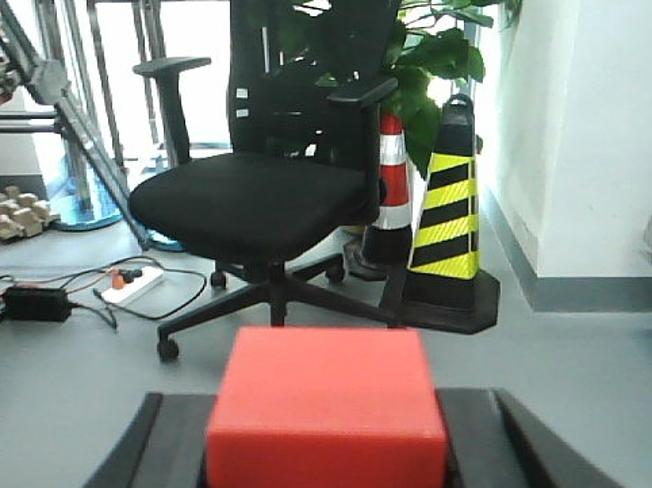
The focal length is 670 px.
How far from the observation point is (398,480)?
83 mm

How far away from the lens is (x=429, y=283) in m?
1.818

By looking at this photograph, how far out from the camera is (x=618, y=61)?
1552 millimetres

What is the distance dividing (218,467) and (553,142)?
172.5 centimetres

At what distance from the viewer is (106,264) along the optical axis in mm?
2234

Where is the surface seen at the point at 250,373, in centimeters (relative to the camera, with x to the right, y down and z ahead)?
(-1.0, 1.8, 9.1)

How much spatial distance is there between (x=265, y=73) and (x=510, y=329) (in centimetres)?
93.4

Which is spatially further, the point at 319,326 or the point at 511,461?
the point at 319,326

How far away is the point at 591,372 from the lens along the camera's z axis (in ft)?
5.279

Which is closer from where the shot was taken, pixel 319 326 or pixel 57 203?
pixel 319 326

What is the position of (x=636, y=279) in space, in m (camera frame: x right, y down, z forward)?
(0.815, 0.093, 1.782)

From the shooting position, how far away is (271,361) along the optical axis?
0.094 meters

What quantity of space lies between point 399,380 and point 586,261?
181.9cm

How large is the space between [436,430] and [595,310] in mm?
1903

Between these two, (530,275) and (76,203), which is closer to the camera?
(530,275)

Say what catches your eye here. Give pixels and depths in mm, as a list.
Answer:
- magnetic block (323, 472): 82 mm
- black office chair (257, 202): 1479 mm

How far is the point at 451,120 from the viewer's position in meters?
1.630

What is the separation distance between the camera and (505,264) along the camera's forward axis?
6.926 feet
